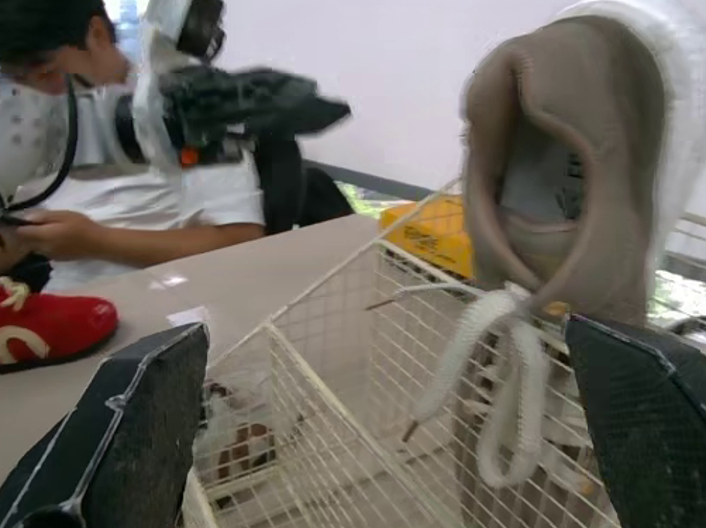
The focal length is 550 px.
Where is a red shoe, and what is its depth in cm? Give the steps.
Pixel: (9, 325)
Edge pixels: (13, 282), (28, 368)
Apparent span = √((28 − 13)² + (368 − 282)²) = 87 px
Physical span ≈ 8.1 cm
Distance = focal length × physical span / apparent span = 550 × 8.1 / 87 = 51.2 cm
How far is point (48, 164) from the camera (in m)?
0.350
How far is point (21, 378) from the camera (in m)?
0.492
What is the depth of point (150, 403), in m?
0.075
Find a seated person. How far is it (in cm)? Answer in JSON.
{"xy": [45, 65], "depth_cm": 89.6}
